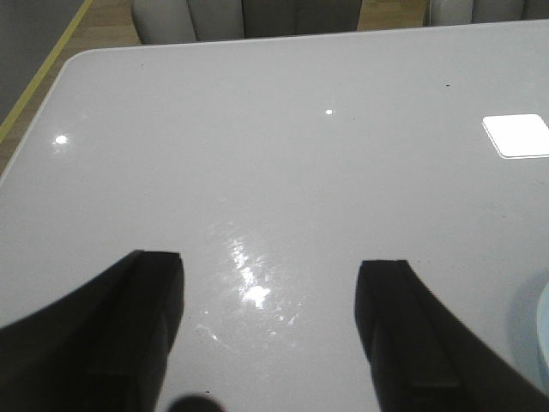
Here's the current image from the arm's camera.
Is the gap between the camera and the spot at pixel (107, 187) smaller than 100 cm? Write 1 for yes and 0 for no.
1
Is the gap between the camera and the spot at pixel (66, 193) smaller than 30 cm? Write 1 for yes and 0 for no.
0
Is the gap between the camera and the spot at pixel (292, 253) smaller than 80 cm? Write 1 for yes and 0 for no.
1
Is the gap between the camera and the spot at pixel (213, 203) smaller than 30 cm? Write 1 for yes and 0 for no.
0
Is the gap between the camera and the spot at pixel (521, 339) smaller than 90 cm? Write 1 for yes and 0 for no.
1
Is the gap between the camera and the spot at pixel (457, 290) smaller than 80 cm? Write 1 for yes and 0 for no.
1
I need the actual distance from the spot at pixel (66, 193) to the spot at pixel (208, 135), not the on-screen one. Round it.
Roughly 20 cm.
Could you tell me how far apart the spot at pixel (457, 290) and the spot at pixel (292, 253) really are? Round it.
roughly 17 cm
